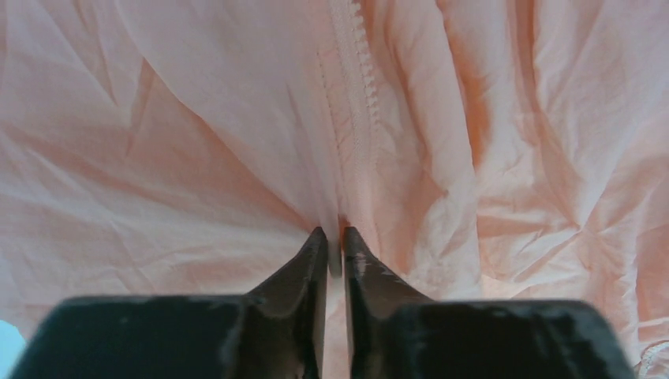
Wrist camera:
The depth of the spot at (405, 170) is 12.9 centimeters.
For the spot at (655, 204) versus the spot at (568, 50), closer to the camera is the spot at (568, 50).
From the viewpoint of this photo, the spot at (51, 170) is 12.3 centimeters away.
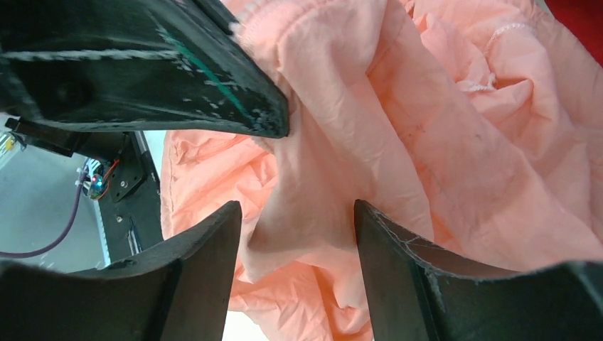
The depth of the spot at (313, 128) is 10.1 centimeters.
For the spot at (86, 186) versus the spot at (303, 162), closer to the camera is the spot at (303, 162).
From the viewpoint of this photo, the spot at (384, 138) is 10.9 centimeters away.
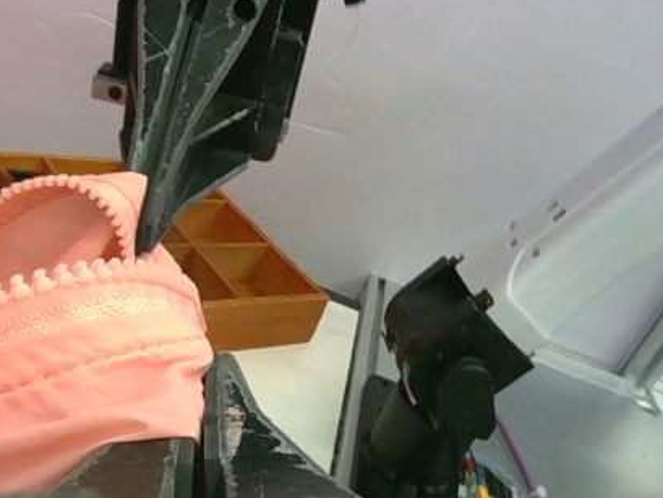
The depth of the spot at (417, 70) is 70.9 centimeters.
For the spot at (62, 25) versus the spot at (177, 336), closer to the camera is the spot at (177, 336).
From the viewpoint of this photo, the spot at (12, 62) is 73.9 centimeters away.
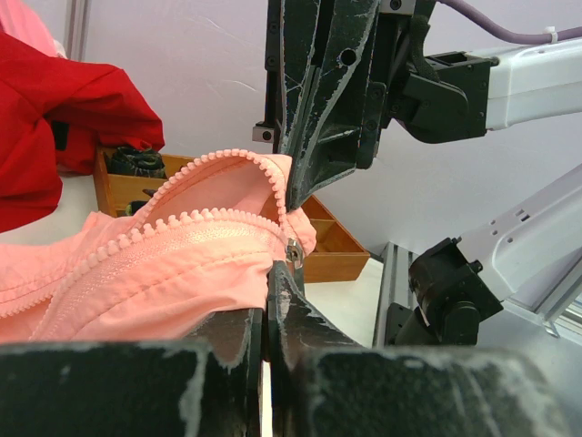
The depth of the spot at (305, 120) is 18.5 centimeters.
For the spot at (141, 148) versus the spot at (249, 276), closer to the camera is the spot at (249, 276).
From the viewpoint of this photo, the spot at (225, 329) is 8.3 centimeters away.
